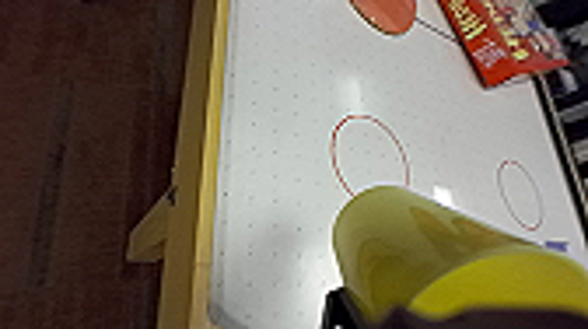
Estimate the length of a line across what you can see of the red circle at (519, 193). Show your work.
True size: about 13.2 cm
Edge pixels: (504, 161), (538, 230)
Size in the image = sqrt((538 - 504)^2 + (230 - 161)^2) = 77 px
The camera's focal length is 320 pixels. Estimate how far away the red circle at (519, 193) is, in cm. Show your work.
Depth = focal length * true size / size in the image = 320 * 13.2 / 77 = 54.9 cm
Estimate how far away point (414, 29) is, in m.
0.540
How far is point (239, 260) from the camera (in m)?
0.275
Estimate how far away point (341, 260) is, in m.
0.151
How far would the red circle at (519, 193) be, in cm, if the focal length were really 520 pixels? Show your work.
Depth = focal length * true size / size in the image = 520 * 13.2 / 77 = 89.1 cm
